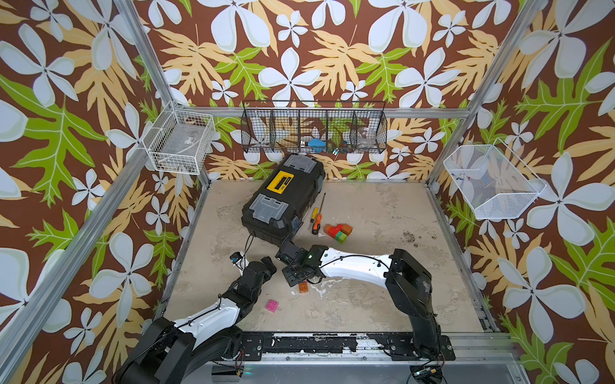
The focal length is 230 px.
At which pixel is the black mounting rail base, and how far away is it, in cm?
(397, 348), 75.3 cm
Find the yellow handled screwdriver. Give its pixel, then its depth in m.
(315, 212), 1.092 m
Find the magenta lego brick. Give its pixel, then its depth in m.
(272, 305), 0.825 m
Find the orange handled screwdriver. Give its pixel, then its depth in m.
(317, 220), 1.056 m
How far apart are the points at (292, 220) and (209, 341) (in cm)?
47.0
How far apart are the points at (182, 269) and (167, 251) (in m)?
0.10
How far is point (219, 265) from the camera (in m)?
0.94
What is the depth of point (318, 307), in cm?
83.9
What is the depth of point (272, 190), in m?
0.95
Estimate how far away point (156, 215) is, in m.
0.86
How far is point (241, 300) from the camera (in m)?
0.65
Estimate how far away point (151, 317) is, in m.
0.85
